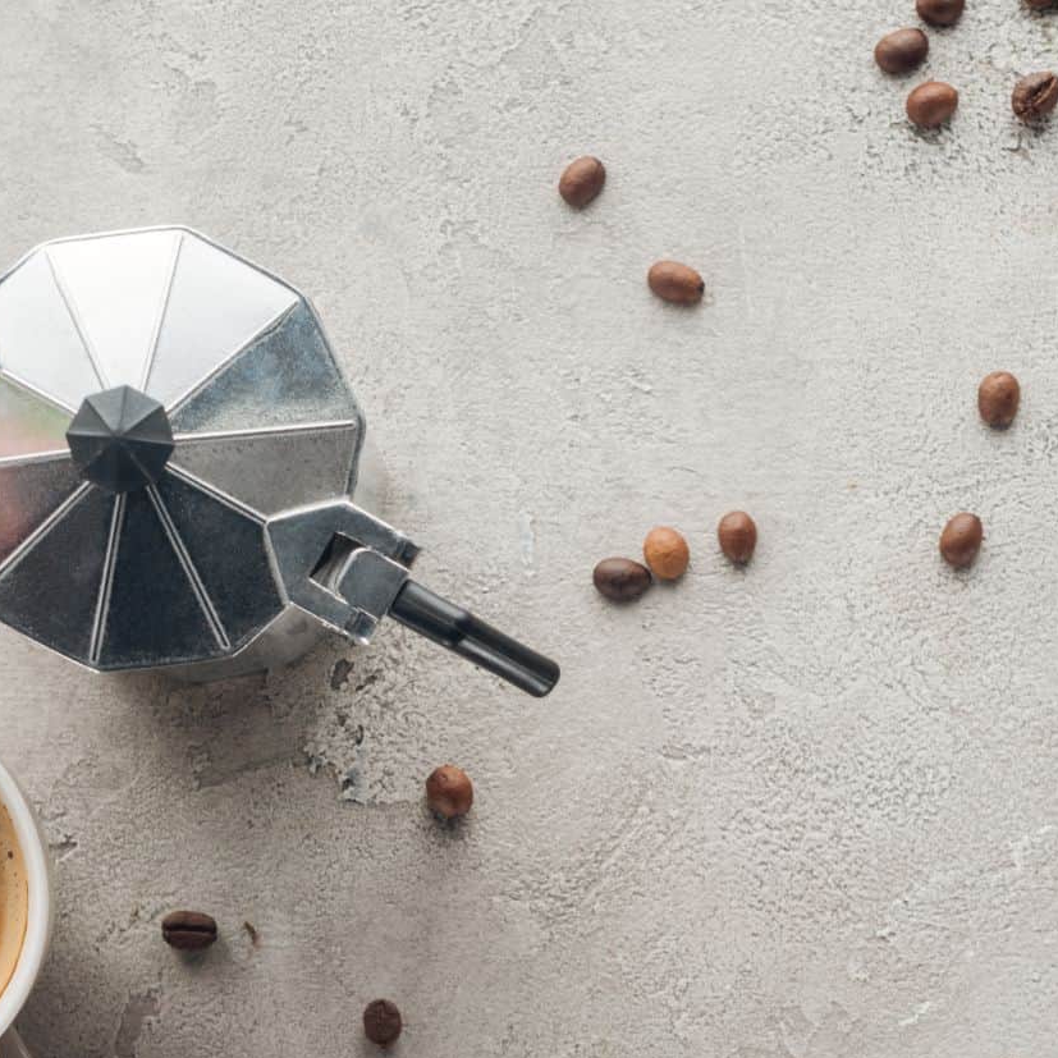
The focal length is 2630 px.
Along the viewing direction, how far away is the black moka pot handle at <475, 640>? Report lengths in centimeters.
41.2

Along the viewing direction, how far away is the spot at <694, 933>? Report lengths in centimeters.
50.0

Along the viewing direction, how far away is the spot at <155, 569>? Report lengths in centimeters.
43.2

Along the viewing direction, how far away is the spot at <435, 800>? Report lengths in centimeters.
49.5

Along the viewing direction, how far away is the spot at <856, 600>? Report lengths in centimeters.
50.0

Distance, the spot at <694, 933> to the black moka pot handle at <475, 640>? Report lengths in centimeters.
10.8

